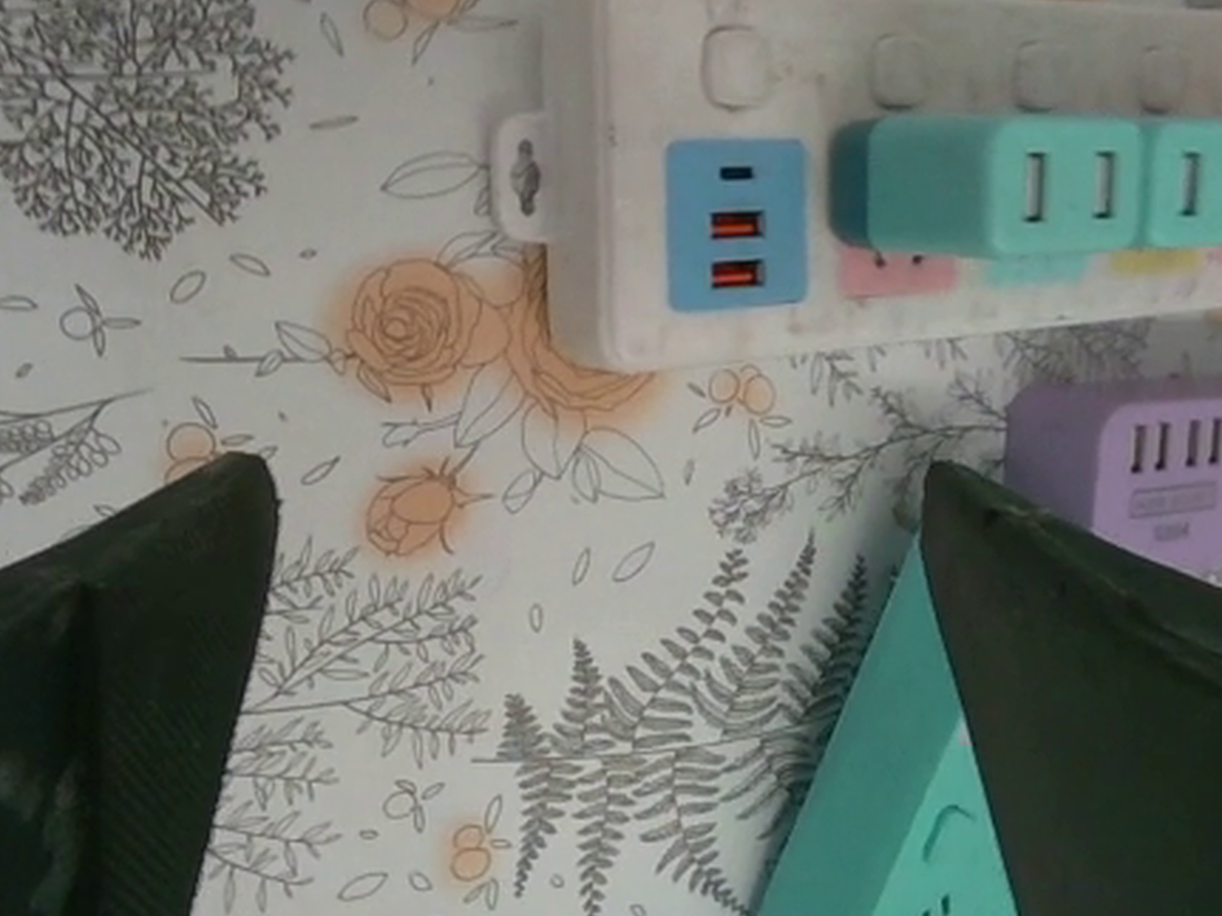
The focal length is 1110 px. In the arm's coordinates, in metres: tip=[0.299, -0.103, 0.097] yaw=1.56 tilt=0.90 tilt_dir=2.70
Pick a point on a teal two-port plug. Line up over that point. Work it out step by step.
Teal two-port plug: at (888, 891)
Spot straight below the gripper: (395, 400)
Offset right in the image ≈ 0.104 m
Offset up in the image ≈ -0.116 m
Image right, in the arm's axes = (cos(yaw), sin(yaw)) = (cos(1.56), sin(1.56)) = (0.011, 1.000)
Image up, in the arm's axes = (-sin(yaw), cos(yaw)) = (-1.000, 0.011)
Move = offset right * image right + offset up * image up = 0.104 * (0.011, 1.000) + (-0.116) * (-1.000, 0.011) = (0.117, 0.103) m
Goal = tip + move = (0.299, -0.103) + (0.117, 0.103) = (0.416, 0.000) m
Length of the move = sqrt(0.117^2 + 0.103^2) = 0.156 m
Lined up before the move (within 0.02 m)? 0.156 >= 0.02, so no
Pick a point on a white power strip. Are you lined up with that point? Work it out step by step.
White power strip: at (662, 60)
Spot straight below the gripper: (395, 400)
Offset right in the image ≈ 0.044 m
Offset up in the image ≈ 0.067 m
Image right, in the arm's axes = (cos(yaw), sin(yaw)) = (cos(1.56), sin(1.56)) = (0.011, 1.000)
Image up, in the arm's axes = (-sin(yaw), cos(yaw)) = (-1.000, 0.011)
Move = offset right * image right + offset up * image up = 0.044 * (0.011, 1.000) + 0.067 * (-1.000, 0.011) = (-0.067, 0.045) m
Goal = tip + move = (0.299, -0.103) + (-0.067, 0.045) = (0.232, -0.058) m
Length of the move = sqrt((-0.067)^2 + 0.045^2) = 0.081 m
Lined up (within 0.02 m)? 0.081 >= 0.02, so no
